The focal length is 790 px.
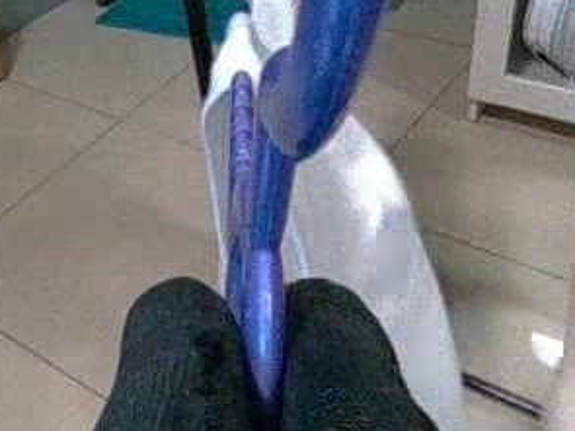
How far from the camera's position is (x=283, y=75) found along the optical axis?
2.62 inches

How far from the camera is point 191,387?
7.0 centimetres

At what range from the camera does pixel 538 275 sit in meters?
1.172

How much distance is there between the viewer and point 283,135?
0.227ft

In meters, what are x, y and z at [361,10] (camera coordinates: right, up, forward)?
(0.005, 0.015, 0.059)

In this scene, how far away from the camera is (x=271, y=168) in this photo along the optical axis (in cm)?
7.8

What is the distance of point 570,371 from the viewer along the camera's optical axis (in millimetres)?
527

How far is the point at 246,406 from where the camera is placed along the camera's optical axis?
0.072 metres

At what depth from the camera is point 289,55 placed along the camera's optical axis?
65 mm

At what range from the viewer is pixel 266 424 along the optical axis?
0.073 meters
